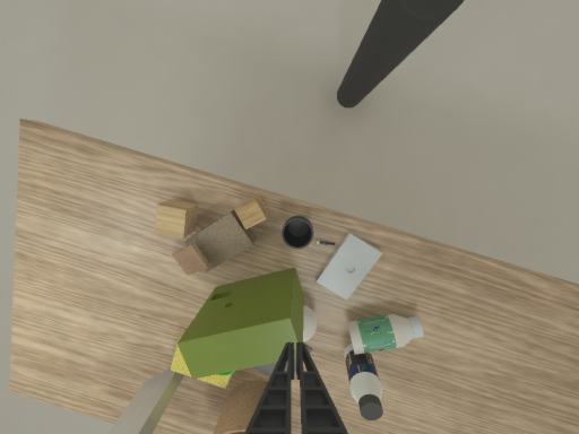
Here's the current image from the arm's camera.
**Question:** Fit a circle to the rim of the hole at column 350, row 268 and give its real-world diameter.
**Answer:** Approximately 1.5 cm

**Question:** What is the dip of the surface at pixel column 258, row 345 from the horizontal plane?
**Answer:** Approximately 0°

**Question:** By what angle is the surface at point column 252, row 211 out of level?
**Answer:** Approximately 1°

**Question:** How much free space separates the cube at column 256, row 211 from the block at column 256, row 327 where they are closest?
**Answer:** Approximately 8.8 cm

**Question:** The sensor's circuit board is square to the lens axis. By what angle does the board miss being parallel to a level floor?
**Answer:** Approximately 14°

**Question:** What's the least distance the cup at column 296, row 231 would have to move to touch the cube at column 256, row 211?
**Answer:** Approximately 2.6 cm

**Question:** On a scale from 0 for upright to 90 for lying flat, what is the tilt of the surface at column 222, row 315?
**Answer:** Approximately 0°

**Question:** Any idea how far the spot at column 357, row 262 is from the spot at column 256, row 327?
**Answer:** Approximately 18.9 cm

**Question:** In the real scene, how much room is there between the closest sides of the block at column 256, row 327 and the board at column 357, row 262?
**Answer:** Approximately 2.6 cm

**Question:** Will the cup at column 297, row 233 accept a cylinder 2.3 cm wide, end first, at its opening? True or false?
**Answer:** True

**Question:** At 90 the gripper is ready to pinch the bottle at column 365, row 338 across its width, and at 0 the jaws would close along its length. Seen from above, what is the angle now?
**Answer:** Approximately 13°

